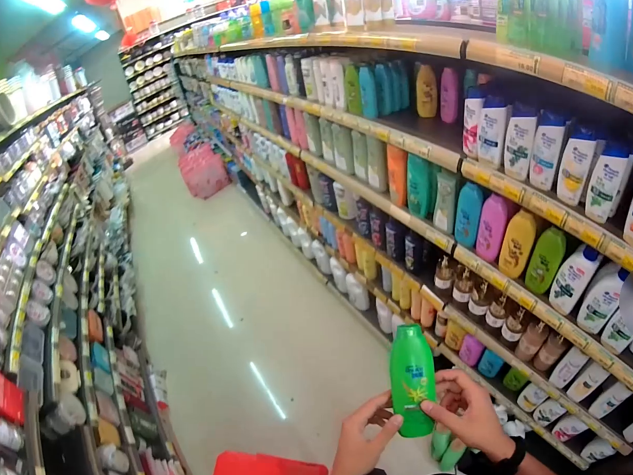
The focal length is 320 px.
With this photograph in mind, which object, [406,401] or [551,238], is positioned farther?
[551,238]

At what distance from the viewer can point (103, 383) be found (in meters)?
1.178

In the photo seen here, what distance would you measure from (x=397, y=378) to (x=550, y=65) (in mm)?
543

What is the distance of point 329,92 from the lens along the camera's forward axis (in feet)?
3.351

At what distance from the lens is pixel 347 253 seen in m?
1.658

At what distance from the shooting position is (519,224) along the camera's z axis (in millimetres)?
614

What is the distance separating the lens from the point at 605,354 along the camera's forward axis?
472 mm

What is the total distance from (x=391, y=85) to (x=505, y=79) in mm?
400

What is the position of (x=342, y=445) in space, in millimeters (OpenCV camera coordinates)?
(27, 287, 369)

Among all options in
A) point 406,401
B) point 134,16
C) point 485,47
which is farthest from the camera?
point 134,16

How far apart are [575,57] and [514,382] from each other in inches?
44.01

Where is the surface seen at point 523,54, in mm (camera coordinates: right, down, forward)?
(341, -323, 392)

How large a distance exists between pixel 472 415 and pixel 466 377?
55mm

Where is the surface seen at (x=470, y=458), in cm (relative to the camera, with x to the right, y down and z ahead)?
(21.2, 32.7, 33.9)

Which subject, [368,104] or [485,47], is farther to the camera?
[368,104]

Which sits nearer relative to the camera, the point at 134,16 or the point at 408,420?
the point at 408,420

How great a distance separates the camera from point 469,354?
3.587ft

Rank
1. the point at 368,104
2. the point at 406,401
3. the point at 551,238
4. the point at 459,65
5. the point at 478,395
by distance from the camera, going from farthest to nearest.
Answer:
the point at 368,104 → the point at 459,65 → the point at 551,238 → the point at 406,401 → the point at 478,395

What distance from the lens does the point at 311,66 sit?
3.398 feet

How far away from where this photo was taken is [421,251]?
41.56 inches

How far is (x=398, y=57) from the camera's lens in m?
0.840

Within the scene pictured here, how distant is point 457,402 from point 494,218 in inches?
18.84

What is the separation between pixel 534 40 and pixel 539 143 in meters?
0.205
